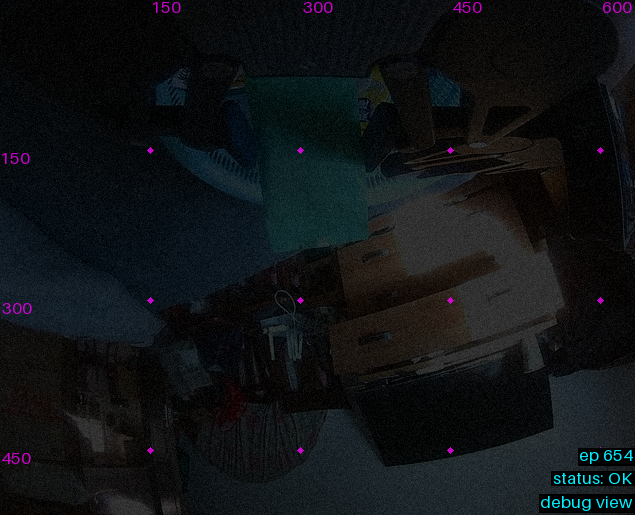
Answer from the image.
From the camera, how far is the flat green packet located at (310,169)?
12.4 cm
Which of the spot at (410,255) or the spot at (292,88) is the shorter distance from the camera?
The spot at (292,88)
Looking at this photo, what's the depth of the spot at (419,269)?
123.2 cm
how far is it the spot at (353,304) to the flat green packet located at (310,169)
124.5 cm
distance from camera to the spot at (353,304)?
133.7 cm
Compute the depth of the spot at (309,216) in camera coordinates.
13.0 cm
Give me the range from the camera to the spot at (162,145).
42.6 cm
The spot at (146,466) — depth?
210.1 cm
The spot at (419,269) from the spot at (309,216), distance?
117.8 cm
